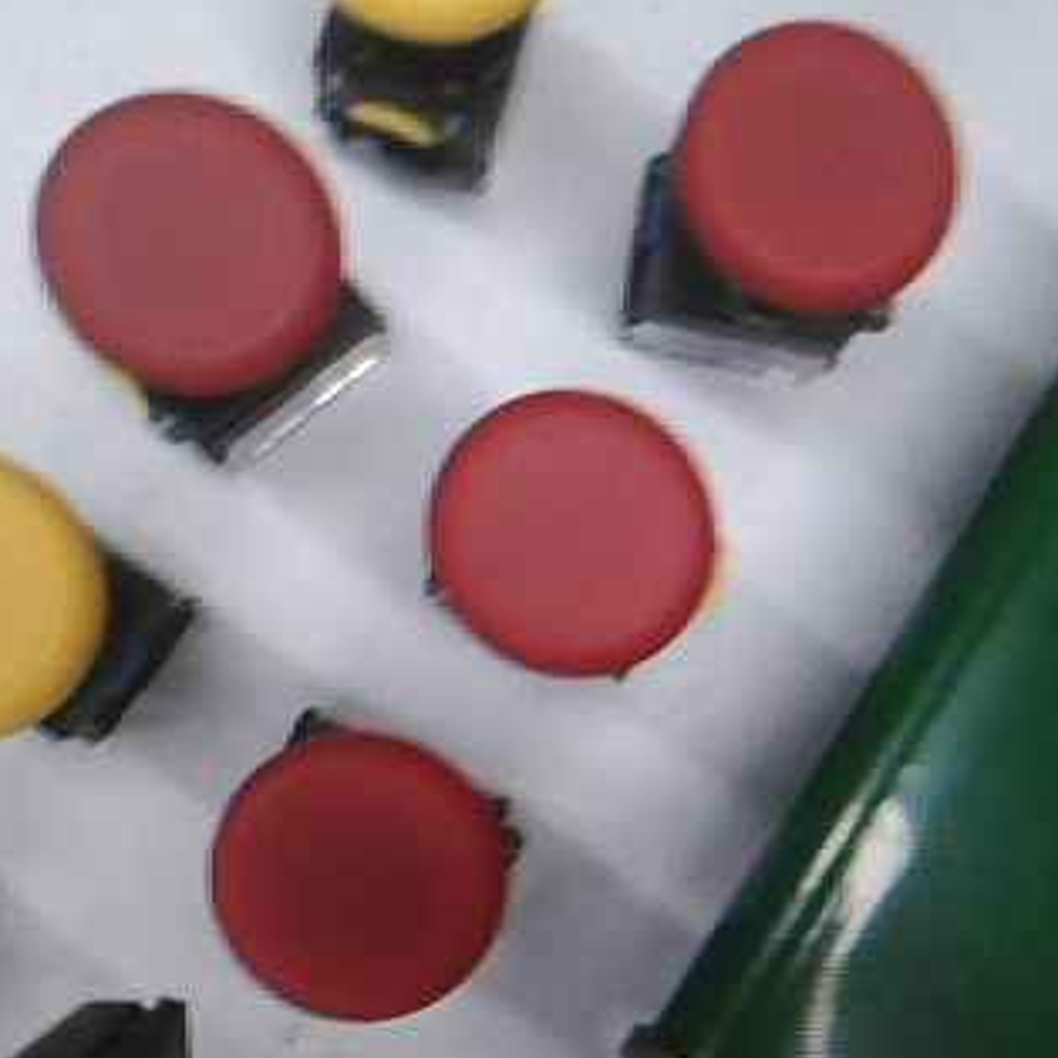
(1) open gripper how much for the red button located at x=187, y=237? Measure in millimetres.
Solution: Maybe 38 millimetres.
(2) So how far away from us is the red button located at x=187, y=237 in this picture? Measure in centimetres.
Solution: 21.0 centimetres, roughly.
